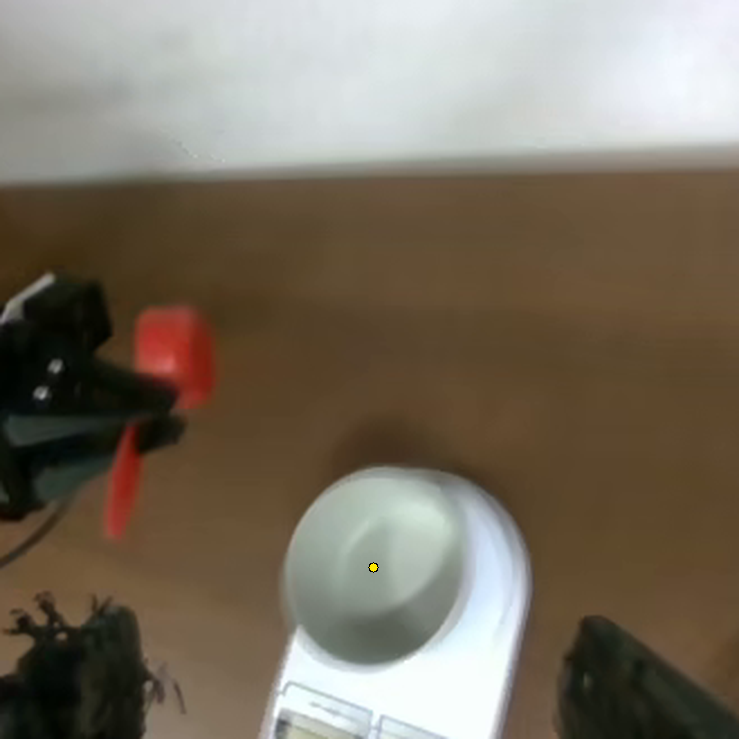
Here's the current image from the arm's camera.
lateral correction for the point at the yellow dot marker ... right 0.6 cm
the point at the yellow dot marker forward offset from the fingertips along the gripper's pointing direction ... 31.5 cm
